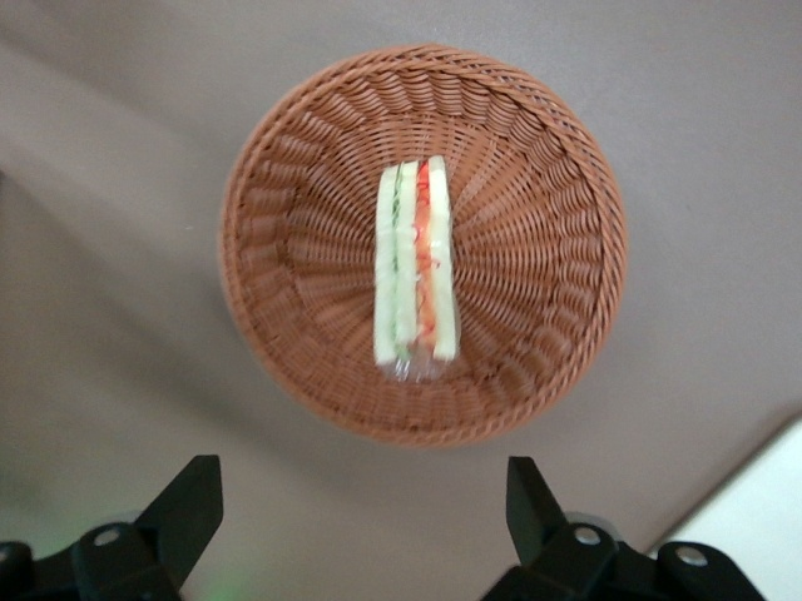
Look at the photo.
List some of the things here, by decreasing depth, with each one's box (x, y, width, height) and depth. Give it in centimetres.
- brown wicker basket: [221, 45, 406, 401], 37.4 cm
- wrapped sandwich: [373, 157, 86, 225], 29.6 cm

